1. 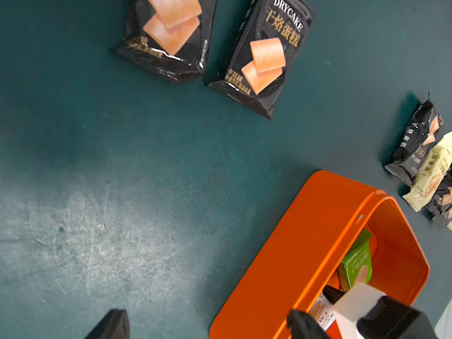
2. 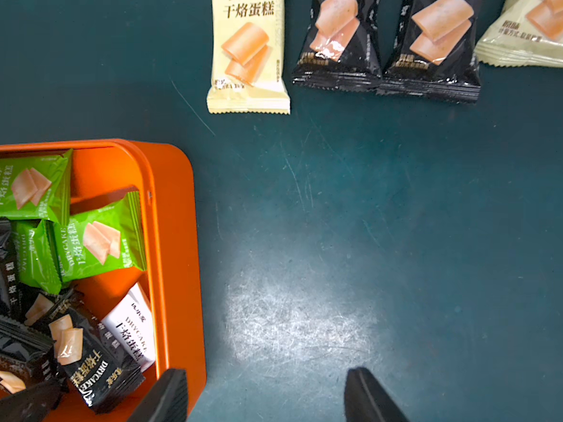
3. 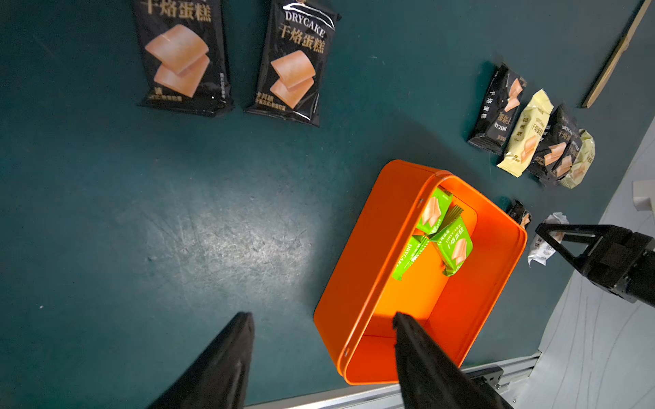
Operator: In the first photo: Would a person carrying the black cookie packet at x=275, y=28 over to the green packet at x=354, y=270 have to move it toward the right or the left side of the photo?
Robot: right
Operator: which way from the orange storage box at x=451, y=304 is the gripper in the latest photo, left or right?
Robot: left
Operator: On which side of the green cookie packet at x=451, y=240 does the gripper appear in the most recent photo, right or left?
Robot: left
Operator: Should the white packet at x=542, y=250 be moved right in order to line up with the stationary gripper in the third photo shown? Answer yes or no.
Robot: no
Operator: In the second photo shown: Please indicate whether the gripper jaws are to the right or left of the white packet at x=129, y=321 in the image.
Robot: right
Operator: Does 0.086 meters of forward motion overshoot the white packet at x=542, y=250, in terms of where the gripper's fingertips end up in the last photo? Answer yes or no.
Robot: no
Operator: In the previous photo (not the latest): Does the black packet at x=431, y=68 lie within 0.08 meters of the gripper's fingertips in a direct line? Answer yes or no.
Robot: no
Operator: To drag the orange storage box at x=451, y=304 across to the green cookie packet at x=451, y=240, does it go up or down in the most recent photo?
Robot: up
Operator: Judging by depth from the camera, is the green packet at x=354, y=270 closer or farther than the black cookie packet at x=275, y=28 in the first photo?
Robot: farther
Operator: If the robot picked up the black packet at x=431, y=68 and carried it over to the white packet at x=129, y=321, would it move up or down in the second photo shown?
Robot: down
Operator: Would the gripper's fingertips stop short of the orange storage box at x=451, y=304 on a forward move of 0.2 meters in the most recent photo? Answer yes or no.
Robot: no
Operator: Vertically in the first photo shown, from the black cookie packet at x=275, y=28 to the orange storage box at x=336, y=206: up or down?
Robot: down
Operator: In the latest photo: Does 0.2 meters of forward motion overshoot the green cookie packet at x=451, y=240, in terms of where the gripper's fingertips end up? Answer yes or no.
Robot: yes
